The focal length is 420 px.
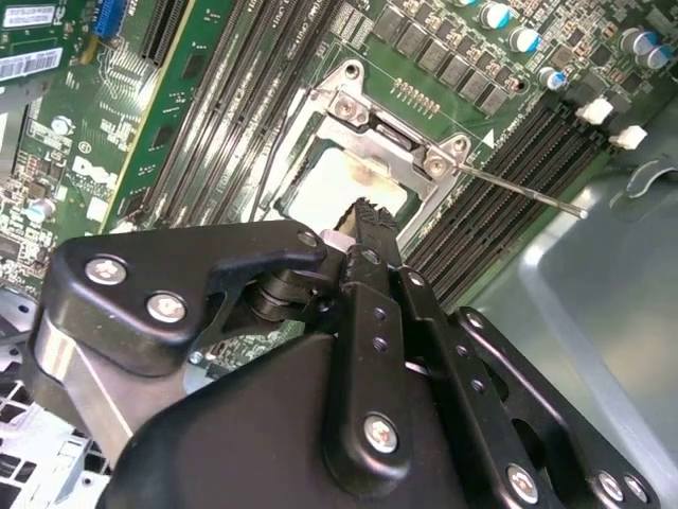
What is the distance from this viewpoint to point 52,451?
235mm

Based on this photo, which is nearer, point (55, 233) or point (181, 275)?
point (181, 275)

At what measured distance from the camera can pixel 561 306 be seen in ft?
0.589

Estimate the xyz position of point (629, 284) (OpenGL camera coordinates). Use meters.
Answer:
(0.111, -0.012, -0.158)

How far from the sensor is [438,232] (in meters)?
0.204

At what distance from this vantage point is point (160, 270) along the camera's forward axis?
7.5 centimetres

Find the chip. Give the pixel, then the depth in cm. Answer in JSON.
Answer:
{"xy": [339, 186], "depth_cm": 18.4}

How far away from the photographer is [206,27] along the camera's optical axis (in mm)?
141

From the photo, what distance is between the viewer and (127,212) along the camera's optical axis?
17.6cm

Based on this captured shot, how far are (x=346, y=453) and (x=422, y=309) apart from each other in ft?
0.188

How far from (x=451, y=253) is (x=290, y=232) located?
0.394ft

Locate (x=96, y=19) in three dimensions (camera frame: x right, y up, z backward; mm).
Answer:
(-84, 82, -146)

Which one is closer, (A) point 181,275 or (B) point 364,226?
(A) point 181,275

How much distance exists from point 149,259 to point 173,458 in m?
0.037

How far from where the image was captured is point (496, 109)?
170 mm

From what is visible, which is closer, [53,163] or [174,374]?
[174,374]

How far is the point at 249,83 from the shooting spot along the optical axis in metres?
0.166

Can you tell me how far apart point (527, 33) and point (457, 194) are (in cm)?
6.9
